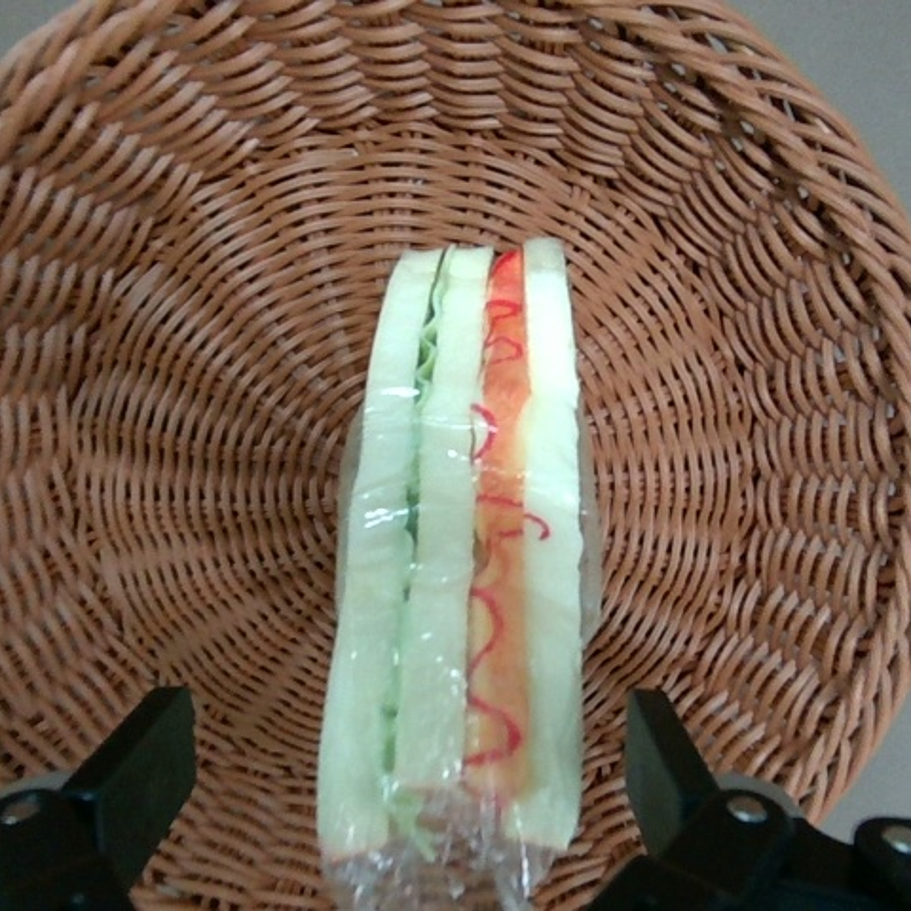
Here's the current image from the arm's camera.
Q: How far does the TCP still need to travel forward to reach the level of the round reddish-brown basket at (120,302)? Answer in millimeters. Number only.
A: 80
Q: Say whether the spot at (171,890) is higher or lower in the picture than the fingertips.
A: lower
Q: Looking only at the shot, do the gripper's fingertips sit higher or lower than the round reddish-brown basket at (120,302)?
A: lower
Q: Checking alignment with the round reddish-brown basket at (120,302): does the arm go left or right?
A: left
